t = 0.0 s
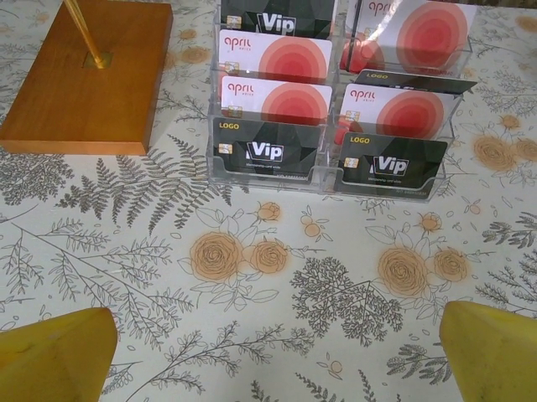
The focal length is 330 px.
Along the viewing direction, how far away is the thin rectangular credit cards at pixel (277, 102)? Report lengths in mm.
259
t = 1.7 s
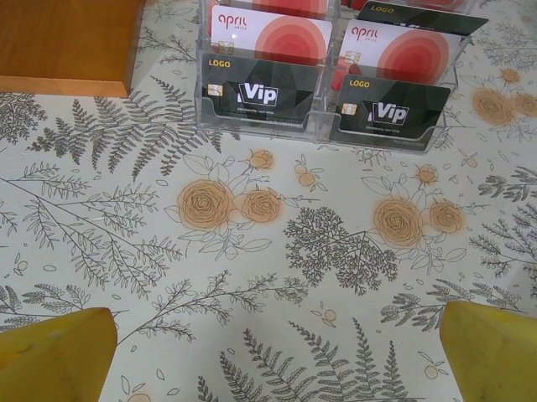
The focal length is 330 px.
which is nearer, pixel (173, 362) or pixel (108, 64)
pixel (173, 362)
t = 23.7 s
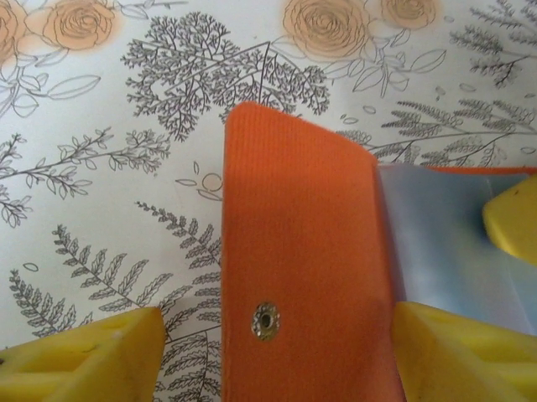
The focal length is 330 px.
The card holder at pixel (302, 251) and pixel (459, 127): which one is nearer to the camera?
card holder at pixel (302, 251)
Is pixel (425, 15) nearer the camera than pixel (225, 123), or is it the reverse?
pixel (225, 123)
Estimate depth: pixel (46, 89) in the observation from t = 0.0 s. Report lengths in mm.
302
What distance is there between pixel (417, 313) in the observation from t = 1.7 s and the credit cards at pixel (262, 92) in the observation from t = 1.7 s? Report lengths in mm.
196
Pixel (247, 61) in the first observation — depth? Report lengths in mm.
253
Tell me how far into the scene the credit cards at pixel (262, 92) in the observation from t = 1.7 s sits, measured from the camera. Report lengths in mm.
251
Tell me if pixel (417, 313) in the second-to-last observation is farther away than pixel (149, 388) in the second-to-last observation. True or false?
True.
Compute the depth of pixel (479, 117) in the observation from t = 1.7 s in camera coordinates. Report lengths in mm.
309
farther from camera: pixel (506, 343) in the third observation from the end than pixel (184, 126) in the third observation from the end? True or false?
False.
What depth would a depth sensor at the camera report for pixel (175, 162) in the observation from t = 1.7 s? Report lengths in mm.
250
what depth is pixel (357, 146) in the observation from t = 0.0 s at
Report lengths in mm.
267
